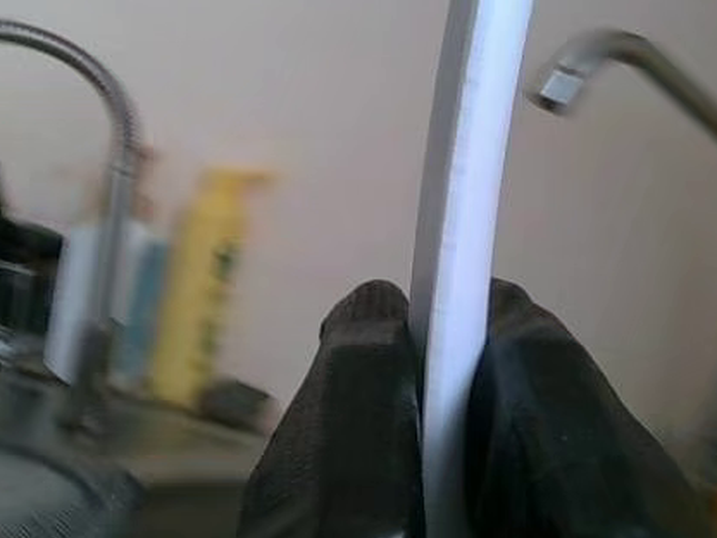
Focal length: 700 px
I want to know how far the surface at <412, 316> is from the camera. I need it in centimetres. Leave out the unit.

7.7

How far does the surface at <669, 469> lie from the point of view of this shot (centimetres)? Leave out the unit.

6.2

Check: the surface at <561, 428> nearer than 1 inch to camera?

No.

